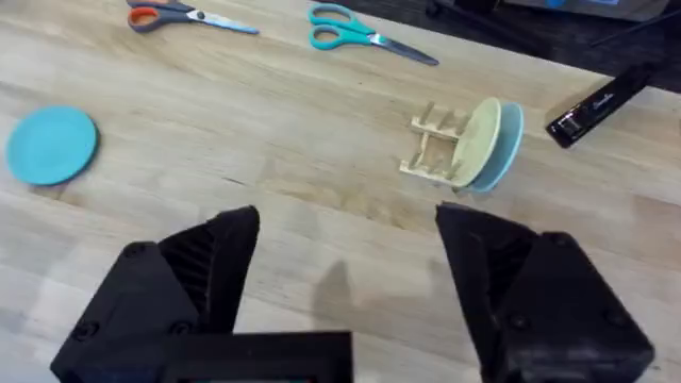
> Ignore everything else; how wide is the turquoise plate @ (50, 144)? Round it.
12 cm
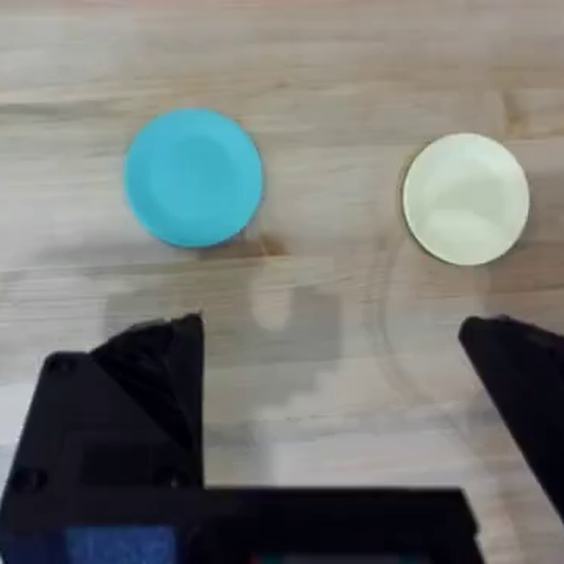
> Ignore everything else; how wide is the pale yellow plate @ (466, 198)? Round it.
12 cm
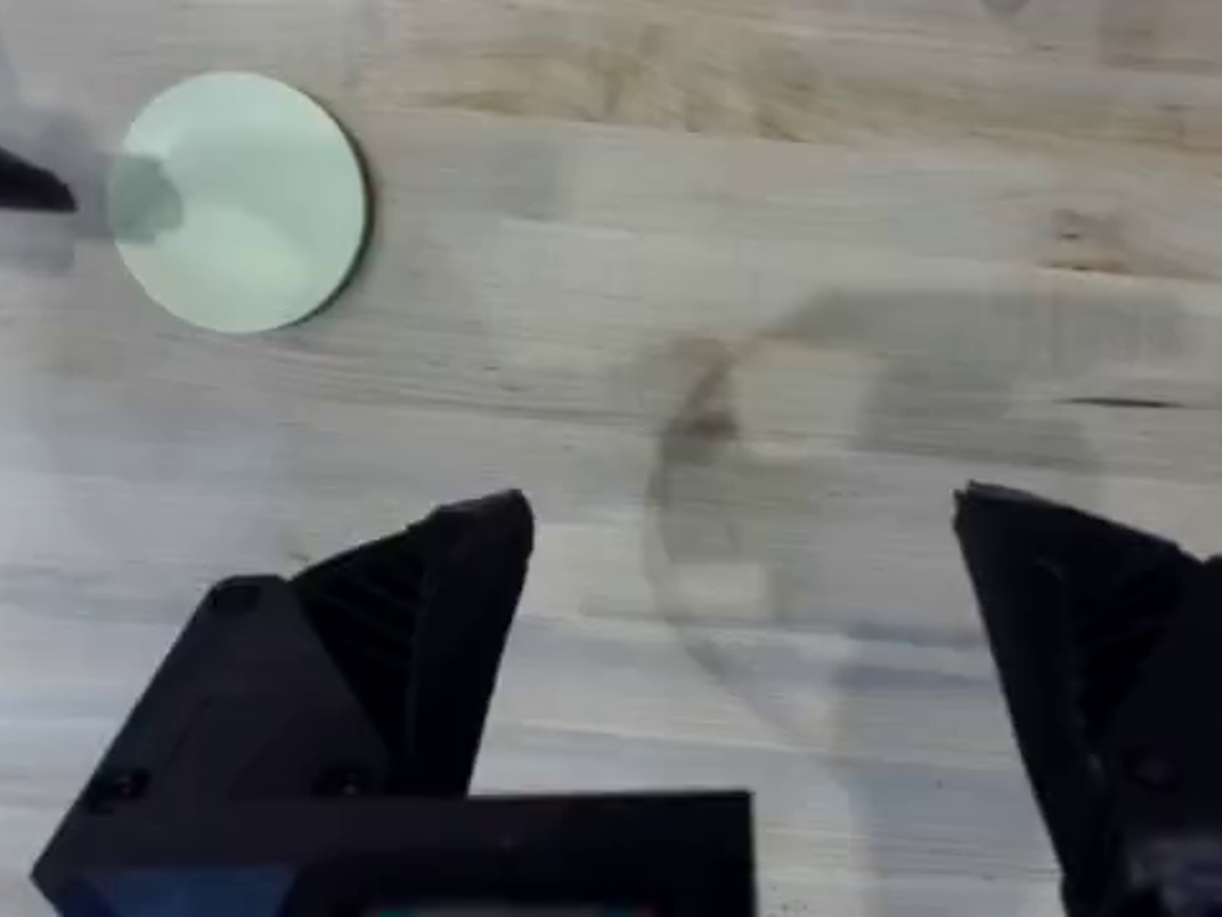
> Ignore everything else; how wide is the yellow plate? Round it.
12 cm
